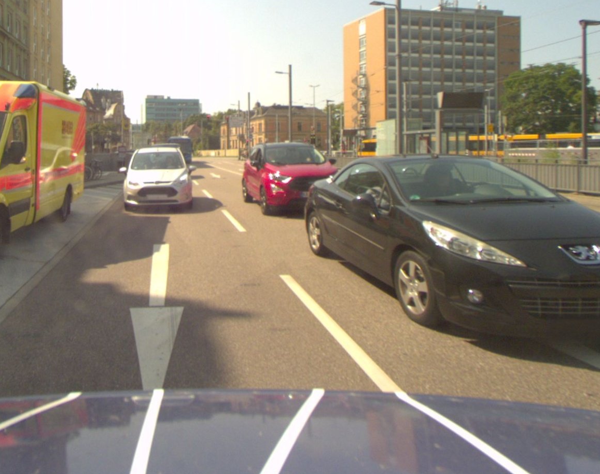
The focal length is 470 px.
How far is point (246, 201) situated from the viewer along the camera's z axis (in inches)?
504

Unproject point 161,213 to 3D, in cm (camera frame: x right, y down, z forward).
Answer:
(-349, -51, 1168)

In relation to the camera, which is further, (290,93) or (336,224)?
(290,93)

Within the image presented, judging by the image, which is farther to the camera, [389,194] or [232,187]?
[232,187]

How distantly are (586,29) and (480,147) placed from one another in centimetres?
6289

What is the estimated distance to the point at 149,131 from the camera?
2632 inches

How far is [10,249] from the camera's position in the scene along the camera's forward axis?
6981 mm

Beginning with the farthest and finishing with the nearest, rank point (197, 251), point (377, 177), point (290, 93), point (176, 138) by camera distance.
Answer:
1. point (176, 138)
2. point (290, 93)
3. point (197, 251)
4. point (377, 177)

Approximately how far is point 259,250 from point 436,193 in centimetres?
299

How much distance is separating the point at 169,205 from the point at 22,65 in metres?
36.5

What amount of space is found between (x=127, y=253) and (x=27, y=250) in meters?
1.73

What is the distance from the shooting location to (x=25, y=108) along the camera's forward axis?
20.6 ft

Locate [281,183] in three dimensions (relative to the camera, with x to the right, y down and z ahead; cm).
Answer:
(-41, -110, 1019)

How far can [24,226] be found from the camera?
670 cm

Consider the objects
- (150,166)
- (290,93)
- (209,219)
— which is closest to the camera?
(209,219)

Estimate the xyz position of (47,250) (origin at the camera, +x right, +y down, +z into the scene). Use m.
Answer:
(-4.13, 0.33, 7.21)

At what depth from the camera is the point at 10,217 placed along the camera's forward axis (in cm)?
604

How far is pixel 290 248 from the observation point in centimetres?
809

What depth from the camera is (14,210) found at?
243 inches

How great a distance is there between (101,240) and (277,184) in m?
3.89

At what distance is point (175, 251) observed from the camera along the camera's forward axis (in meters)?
7.62

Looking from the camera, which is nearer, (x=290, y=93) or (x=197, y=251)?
(x=197, y=251)

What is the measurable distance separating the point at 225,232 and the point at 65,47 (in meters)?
57.2
